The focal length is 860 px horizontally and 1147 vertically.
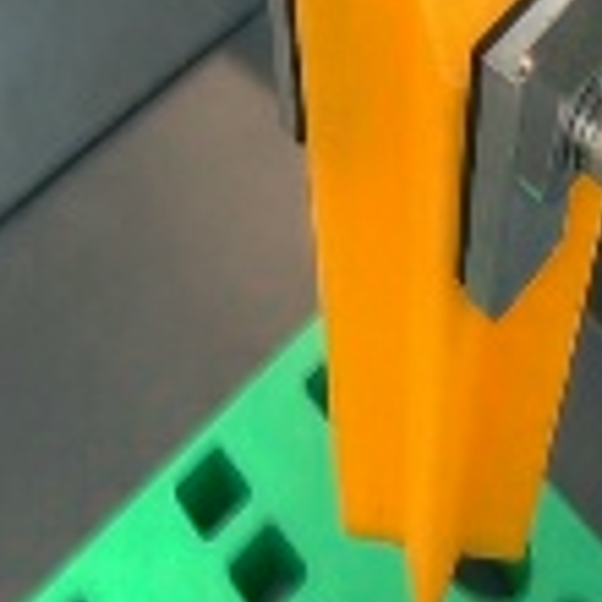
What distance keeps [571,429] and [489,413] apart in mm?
284

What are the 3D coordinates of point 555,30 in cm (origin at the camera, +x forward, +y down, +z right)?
(11.2, -2.7, 3.4)

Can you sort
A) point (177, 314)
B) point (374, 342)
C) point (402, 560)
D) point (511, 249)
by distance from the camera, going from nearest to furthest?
point (511, 249)
point (374, 342)
point (402, 560)
point (177, 314)

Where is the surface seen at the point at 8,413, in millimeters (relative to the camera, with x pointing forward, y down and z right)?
(476, 46, -158)

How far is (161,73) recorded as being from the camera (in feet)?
1.890

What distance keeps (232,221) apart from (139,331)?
7.6 centimetres

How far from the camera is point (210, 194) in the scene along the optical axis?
21.02 inches

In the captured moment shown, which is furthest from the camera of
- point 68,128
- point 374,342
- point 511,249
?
point 68,128

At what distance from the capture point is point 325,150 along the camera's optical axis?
0.149 m

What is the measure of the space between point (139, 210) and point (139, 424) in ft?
0.372

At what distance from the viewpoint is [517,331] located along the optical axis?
164 millimetres

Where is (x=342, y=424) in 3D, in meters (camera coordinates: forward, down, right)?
(0.192, 0.021, 0.010)

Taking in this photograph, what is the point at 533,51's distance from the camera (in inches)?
4.34

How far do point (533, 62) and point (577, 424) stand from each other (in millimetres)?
361

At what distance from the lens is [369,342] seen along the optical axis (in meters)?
0.174

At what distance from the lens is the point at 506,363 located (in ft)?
0.556

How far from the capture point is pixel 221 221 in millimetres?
524

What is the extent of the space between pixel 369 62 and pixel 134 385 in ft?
1.180

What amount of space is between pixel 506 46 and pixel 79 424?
392mm

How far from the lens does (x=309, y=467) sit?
15.37 inches

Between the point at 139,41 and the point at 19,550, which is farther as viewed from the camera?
the point at 139,41

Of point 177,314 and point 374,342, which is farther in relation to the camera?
point 177,314

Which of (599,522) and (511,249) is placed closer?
(511,249)
